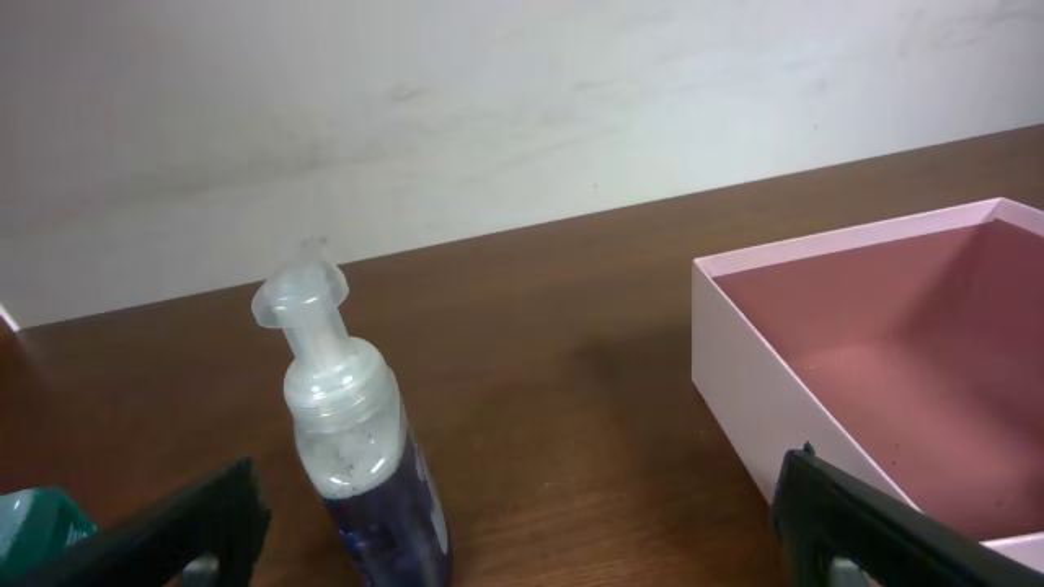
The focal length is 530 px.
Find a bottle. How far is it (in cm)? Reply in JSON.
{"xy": [361, 455], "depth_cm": 20.3}
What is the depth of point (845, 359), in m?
0.349
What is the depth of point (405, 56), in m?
0.540
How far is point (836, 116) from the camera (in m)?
0.618
